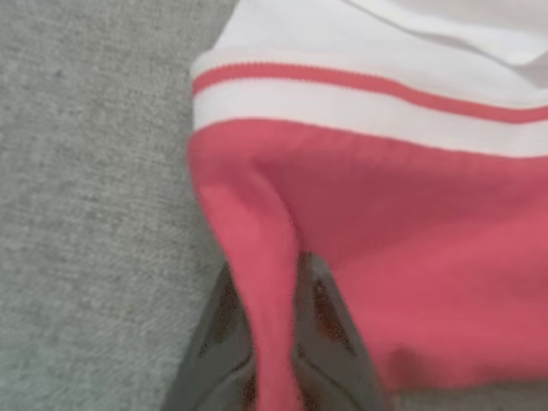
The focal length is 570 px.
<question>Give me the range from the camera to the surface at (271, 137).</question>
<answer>96mm.</answer>
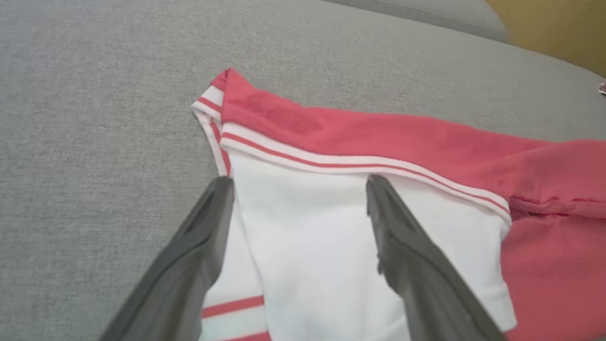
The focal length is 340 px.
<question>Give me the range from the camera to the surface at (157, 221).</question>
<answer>158mm.</answer>
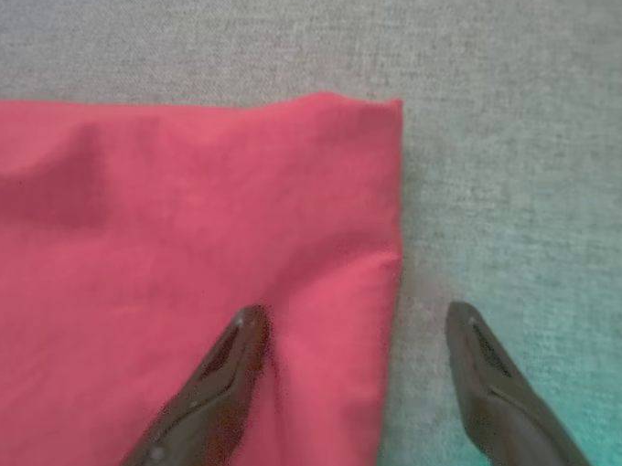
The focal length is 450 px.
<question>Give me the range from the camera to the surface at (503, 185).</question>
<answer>103mm.</answer>
